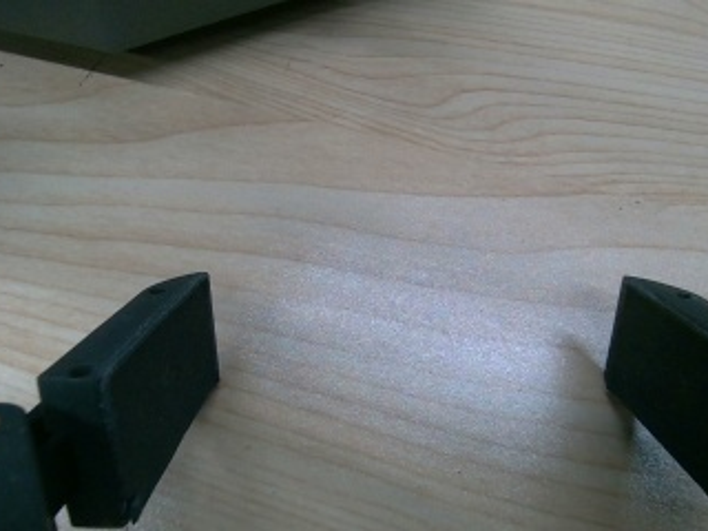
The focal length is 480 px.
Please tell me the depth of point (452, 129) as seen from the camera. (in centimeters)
Close to 9.3 centimeters.
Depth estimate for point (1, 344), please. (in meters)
Depth: 0.072 meters.
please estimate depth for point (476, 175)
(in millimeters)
Around 87 millimeters.
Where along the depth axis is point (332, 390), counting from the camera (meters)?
Point (332, 390) sits about 0.068 meters away.
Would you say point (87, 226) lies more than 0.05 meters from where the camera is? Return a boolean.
True
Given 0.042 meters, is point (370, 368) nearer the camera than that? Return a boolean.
False
